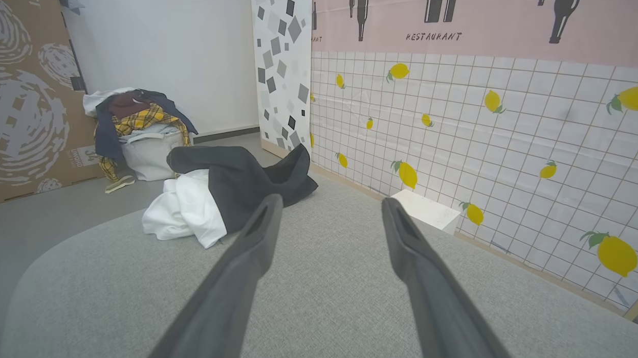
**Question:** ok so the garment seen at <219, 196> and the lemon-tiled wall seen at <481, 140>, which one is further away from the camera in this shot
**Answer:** the lemon-tiled wall

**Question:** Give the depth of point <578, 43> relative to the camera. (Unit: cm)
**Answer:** 50.6 cm

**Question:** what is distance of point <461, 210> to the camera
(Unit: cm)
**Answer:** 80.0 cm

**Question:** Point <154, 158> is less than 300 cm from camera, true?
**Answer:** yes

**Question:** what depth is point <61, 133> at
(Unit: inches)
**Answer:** 46.0 in

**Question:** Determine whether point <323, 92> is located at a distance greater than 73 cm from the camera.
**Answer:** yes

